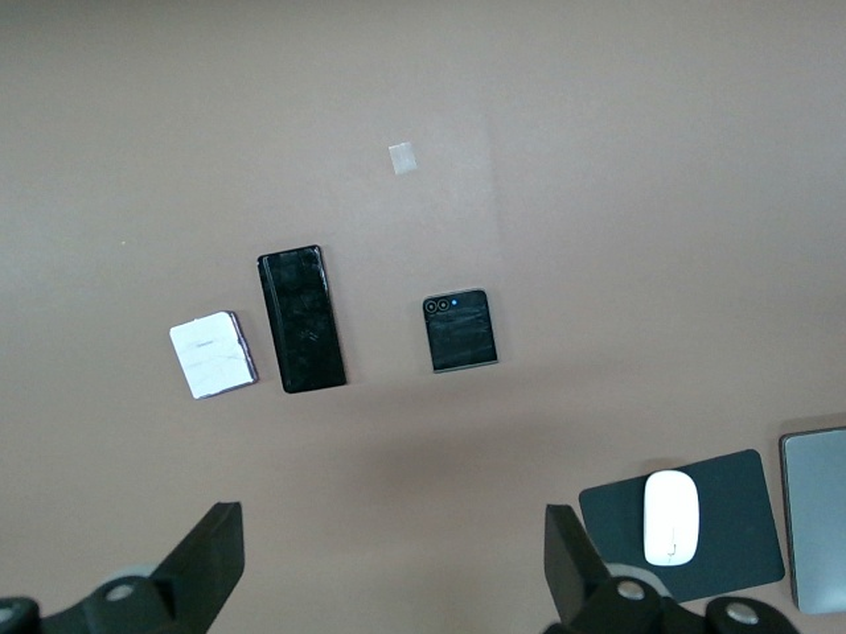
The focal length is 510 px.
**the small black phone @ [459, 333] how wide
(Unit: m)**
0.072 m.

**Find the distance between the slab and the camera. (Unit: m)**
0.563 m.

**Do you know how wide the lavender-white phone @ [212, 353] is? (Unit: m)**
0.078 m.

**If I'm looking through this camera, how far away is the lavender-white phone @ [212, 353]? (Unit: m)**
0.563 m.

